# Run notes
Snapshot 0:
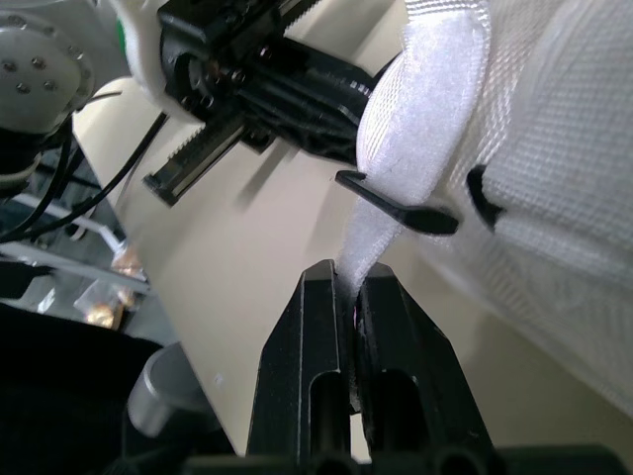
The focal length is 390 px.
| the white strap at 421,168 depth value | 7.2 cm. |
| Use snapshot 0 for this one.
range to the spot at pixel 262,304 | 16.4 cm. |
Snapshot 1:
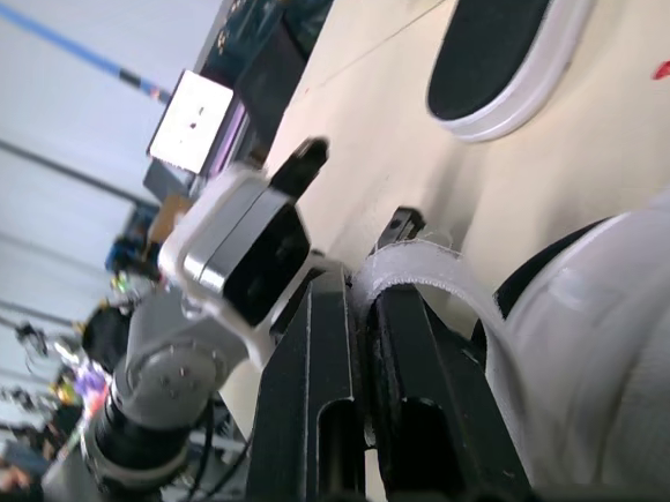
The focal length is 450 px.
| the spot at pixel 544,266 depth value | 14.1 cm. |
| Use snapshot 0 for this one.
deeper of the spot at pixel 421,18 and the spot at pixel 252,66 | The spot at pixel 252,66. |
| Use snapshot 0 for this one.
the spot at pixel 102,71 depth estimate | 18.2 cm. |
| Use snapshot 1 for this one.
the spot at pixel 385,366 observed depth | 6.7 cm. |
